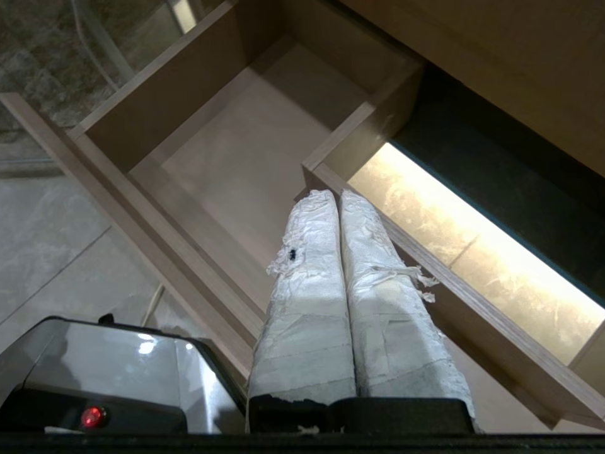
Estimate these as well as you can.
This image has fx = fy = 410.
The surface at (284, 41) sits twenty-eight inches from the camera.
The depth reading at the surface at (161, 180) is twenty-six inches.
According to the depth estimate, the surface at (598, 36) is twelve inches from the camera.
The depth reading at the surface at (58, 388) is twenty-two inches.
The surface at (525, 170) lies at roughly twenty-five inches from the camera.
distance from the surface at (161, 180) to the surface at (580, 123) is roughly twenty-two inches
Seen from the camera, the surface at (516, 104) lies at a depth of sixteen inches.
